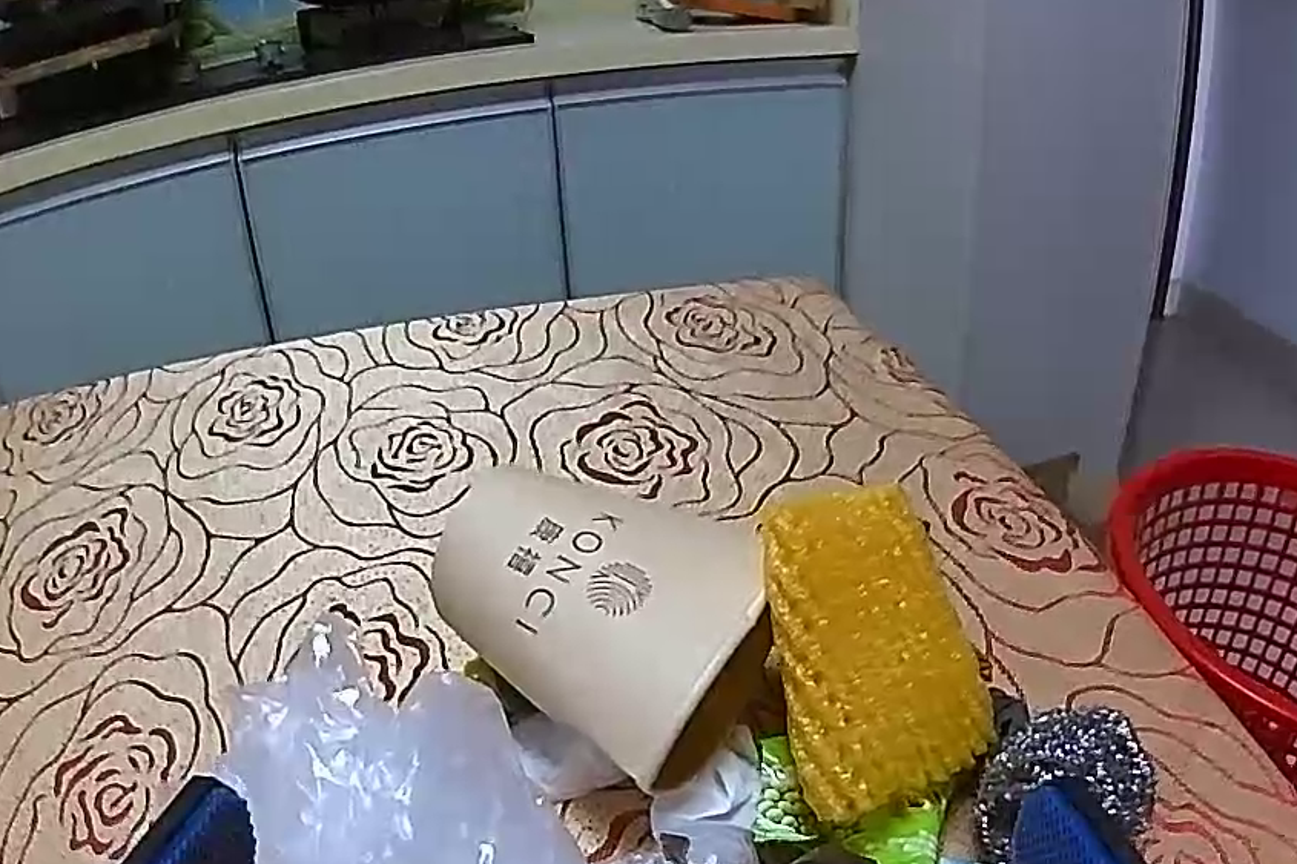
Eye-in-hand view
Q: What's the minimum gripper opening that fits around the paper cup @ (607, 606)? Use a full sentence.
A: Measured across, the paper cup @ (607, 606) comes to 6.4 cm.
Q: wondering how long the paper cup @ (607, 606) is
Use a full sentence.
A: Along its longest axis, the paper cup @ (607, 606) measures 9.4 cm.
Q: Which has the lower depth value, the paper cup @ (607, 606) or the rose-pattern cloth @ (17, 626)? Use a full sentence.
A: Looking at the paper cup @ (607, 606) and the rose-pattern cloth @ (17, 626), what sits nearer the lens is the paper cup.
